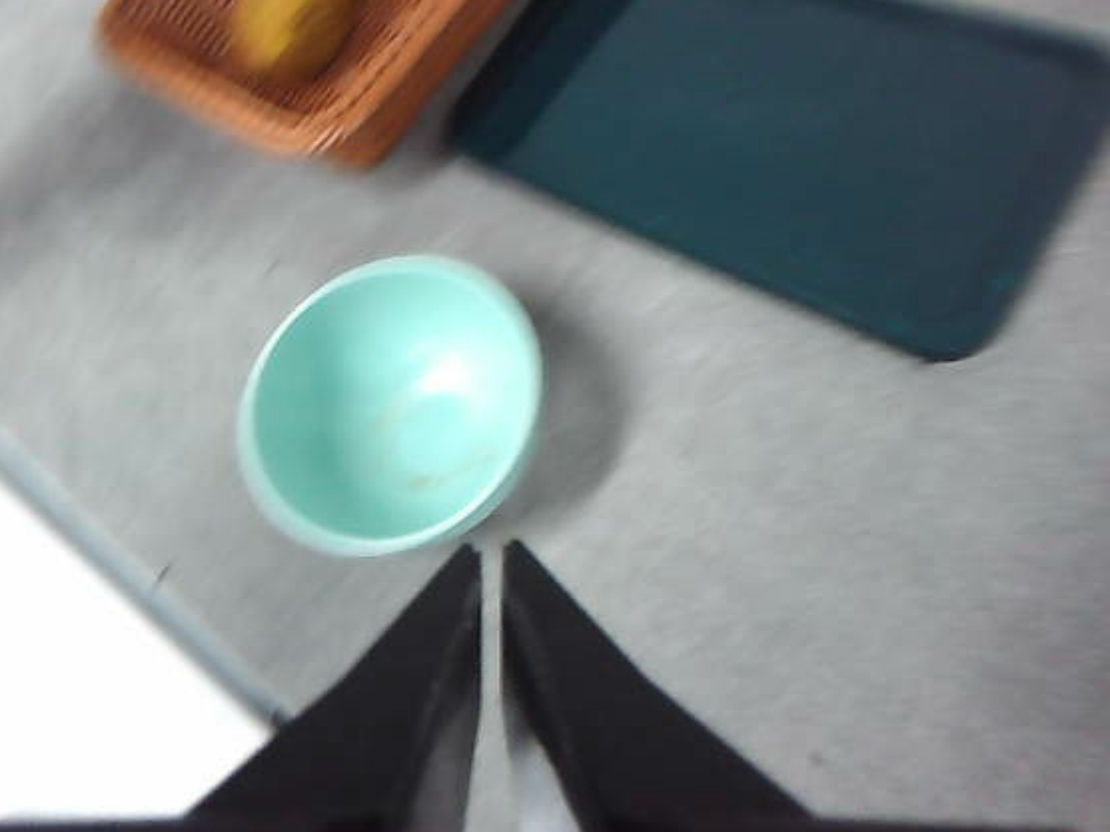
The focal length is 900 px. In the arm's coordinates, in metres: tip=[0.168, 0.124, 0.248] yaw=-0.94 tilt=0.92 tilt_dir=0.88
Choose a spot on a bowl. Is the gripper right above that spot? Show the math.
Bowl: pixel (392, 402)
Where the gripper would land: (690, 749)
Offset right in the image ≈ -0.114 m
Offset up in the image ≈ 0.144 m
Image right, in the arm's axes = (cos(yaw), sin(yaw)) = (cos(-0.94), sin(-0.94)) = (0.590, -0.808)
Image up, in the arm's axes = (-sin(yaw), cos(yaw)) = (0.808, 0.590)
Move = offset right × image right + offset up × image up = -0.114 × (0.590, -0.808) + 0.144 × (0.808, 0.590) = (0.049, 0.177) m
Goal = tip + move = (0.168, 0.124) + (0.049, 0.177) = (0.217, 0.301) m
Length of the move = √(0.049² + 0.177²) = 0.184 m
Lined up (within 0.02 m)? 0.184 ≥ 0.02, so no
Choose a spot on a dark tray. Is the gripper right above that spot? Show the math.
Dark tray: pixel (791, 140)
Where the gripper would land: (690, 749)
Offset right in the image ≈ 0.072 m
Offset up in the image ≈ 0.244 m
Image right, in the arm's axes = (cos(yaw), sin(yaw)) = (cos(-0.94), sin(-0.94)) = (0.590, -0.808)
Image up, in the arm's axes = (-sin(yaw), cos(yaw)) = (0.808, 0.590)
Move = offset right × image right + offset up × image up = 0.072 × (0.590, -0.808) + 0.244 × (0.808, 0.590) = (0.240, 0.086) m
Goal = tip + move = (0.168, 0.124) + (0.240, 0.086) = (0.408, 0.210) m
Length of the move = √(0.240² + 0.086²) = 0.255 m
Lined up (within 0.02 m)? 0.255 ≥ 0.02, so no
